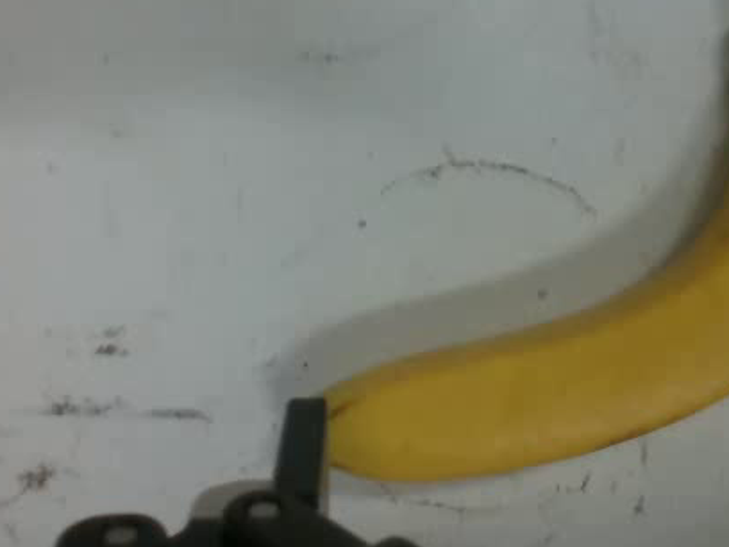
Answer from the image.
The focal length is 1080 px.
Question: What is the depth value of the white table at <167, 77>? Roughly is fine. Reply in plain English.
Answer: The camera sees the white table at <167, 77> at a depth of 13 in.

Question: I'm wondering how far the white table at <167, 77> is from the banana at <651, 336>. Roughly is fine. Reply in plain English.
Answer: Measured in 3D, the distance from the banana at <651, 336> to the white table at <167, 77> is 6 in.

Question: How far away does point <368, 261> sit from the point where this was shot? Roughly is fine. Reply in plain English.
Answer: From the look of it, point <368, 261> is 13 in from the camera.

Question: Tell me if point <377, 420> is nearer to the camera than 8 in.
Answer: nope

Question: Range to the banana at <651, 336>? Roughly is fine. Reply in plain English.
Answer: From where the picture was taken, the banana at <651, 336> is about 12 in away.

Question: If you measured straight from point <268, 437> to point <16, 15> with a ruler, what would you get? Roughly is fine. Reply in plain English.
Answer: Point <268, 437> and point <16, 15> are 6 in apart.

